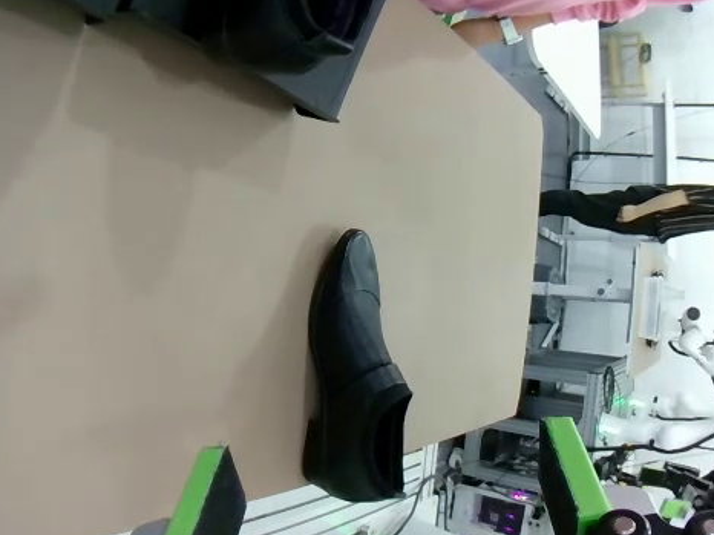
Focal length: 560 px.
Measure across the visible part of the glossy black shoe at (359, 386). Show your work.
Physical span ≈ 26.6 cm
Edge pixels: (354, 500), (366, 235)
Apparent span = √((366 − 354)² + (500 − 235)²) = 265 px
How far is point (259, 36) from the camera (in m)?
0.31
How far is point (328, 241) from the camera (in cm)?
56.3
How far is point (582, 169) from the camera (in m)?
4.33
